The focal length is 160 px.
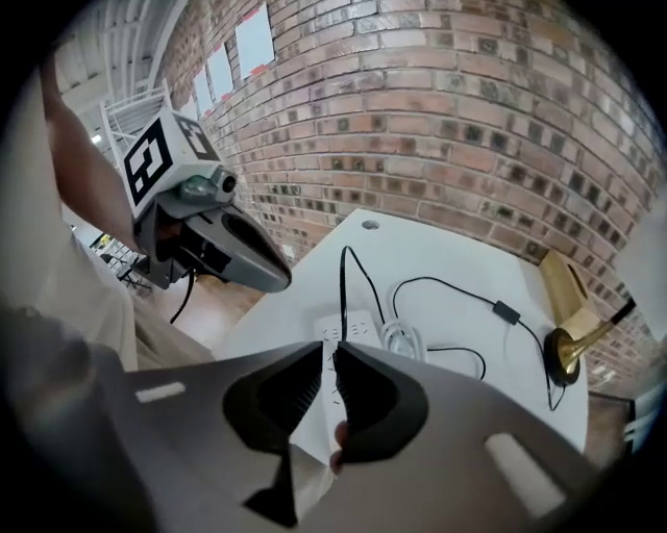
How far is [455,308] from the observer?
25.1 cm

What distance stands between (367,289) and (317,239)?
1.833 feet

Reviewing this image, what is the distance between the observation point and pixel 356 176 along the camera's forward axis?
1.598ft

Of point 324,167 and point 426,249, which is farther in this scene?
point 324,167

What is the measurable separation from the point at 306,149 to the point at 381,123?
0.948 feet

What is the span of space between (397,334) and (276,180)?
789 mm

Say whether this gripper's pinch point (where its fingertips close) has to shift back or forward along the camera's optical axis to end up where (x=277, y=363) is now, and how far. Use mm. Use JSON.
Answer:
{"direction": "back", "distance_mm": 36}

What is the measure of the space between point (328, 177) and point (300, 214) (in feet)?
0.896

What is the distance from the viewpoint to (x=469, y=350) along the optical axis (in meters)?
0.192

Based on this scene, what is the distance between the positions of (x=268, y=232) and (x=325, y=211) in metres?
0.570

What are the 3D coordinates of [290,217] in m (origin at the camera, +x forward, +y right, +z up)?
(0.813, -0.223, 0.256)

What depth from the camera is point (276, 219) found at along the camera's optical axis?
0.895 meters

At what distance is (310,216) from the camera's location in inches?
28.84

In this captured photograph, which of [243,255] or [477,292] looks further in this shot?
[477,292]

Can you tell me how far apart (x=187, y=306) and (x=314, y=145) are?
1.797 m

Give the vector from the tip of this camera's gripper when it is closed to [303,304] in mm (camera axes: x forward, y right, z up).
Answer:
(190, -47, -24)

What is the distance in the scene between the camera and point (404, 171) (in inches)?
15.61

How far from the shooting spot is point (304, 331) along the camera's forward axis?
25.6 centimetres

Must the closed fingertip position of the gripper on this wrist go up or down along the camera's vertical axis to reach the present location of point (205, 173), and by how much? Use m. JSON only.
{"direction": "up", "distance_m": 0.136}

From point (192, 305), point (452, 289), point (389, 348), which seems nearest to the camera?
point (389, 348)

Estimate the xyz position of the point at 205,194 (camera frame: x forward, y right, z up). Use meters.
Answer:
(0.108, -0.109, 0.061)

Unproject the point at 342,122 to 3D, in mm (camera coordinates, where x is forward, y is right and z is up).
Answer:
(385, 33, 437)

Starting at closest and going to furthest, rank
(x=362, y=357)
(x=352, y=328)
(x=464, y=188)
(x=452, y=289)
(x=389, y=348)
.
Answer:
(x=362, y=357) → (x=389, y=348) → (x=352, y=328) → (x=452, y=289) → (x=464, y=188)

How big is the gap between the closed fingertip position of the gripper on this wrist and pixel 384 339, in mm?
145

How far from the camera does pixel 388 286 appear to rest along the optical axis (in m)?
0.307

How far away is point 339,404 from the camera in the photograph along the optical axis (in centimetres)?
16.1

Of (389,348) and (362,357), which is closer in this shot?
(362,357)
